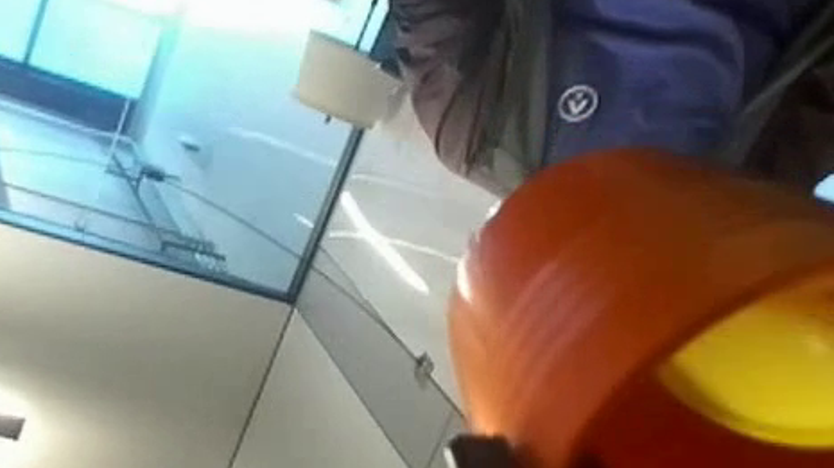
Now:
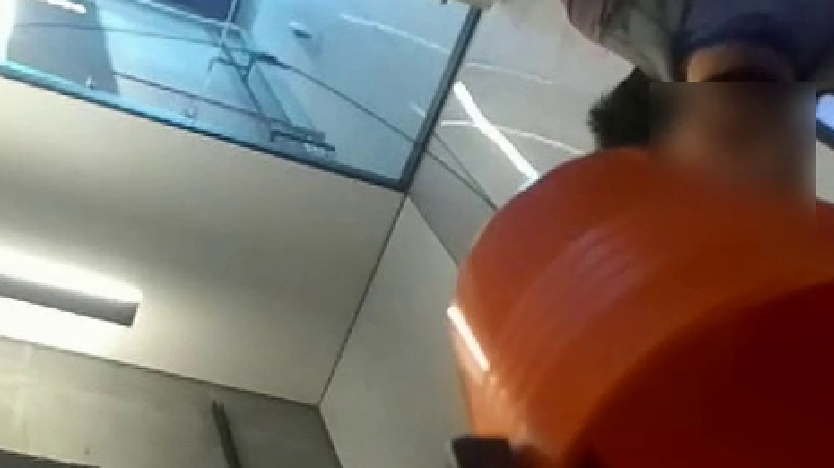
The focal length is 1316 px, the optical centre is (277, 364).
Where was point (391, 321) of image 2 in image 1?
[282, 431]
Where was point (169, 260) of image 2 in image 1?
[57, 373]
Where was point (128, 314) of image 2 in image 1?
[15, 428]
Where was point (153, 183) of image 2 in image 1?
[41, 296]
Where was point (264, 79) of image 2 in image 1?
[155, 191]
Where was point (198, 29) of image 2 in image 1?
[89, 141]
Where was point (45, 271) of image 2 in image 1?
out of view
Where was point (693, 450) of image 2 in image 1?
moved
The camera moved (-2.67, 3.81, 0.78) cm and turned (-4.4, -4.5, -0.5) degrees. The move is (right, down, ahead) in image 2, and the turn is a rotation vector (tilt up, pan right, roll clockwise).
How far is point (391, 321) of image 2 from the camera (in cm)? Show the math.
Match in image 1: (282, 431)
Lens distortion: small
With the camera's turn undone = (282, 431) rotated by (4.4, 4.5, 0.5) degrees = (385, 330)
Parallax in y = 330 - 321 = 9 px, too small to triangulate
Estimated depth ~ 545.2 cm
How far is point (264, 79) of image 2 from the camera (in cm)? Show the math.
Match in image 1: (155, 191)
Lens distortion: small
With the camera's turn undone = (155, 191) rotated by (4.4, 4.5, 0.5) degrees = (260, 87)
Parallax in y = 87 - 79 = 8 px, too small to triangulate
Estimated depth ~ 562.9 cm
